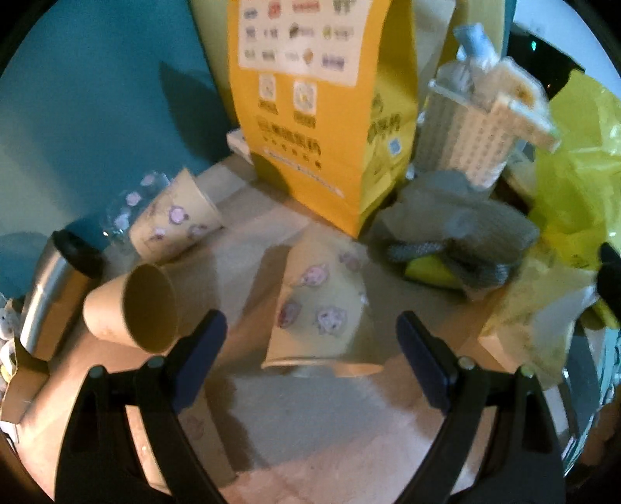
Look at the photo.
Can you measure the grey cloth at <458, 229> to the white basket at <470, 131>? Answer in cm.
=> Approximately 10.1 cm
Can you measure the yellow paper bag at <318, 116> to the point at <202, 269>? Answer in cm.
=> Approximately 17.1 cm
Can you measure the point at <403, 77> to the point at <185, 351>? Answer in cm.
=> Approximately 20.0 cm
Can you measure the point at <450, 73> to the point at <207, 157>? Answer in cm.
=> Approximately 31.4 cm
